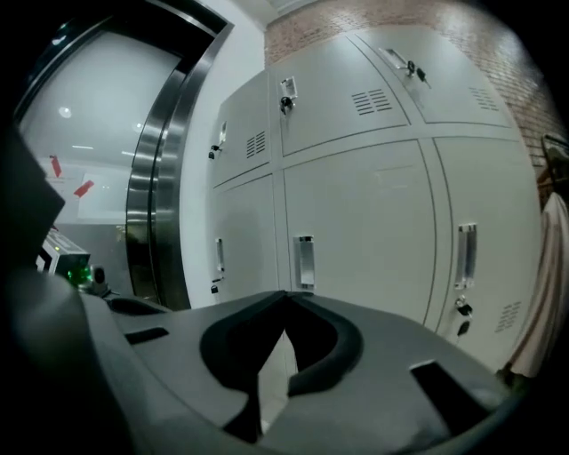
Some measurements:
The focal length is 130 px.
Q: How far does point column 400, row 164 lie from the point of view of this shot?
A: about 16.3 centimetres
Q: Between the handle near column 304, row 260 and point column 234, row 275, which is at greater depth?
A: point column 234, row 275
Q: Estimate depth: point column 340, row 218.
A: about 21.9 centimetres
